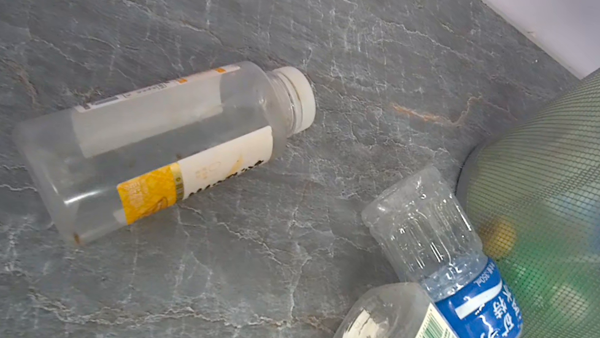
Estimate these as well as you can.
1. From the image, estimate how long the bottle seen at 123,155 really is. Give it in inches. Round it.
About 6 in.
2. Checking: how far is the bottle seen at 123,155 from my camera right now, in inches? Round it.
About 7 in.
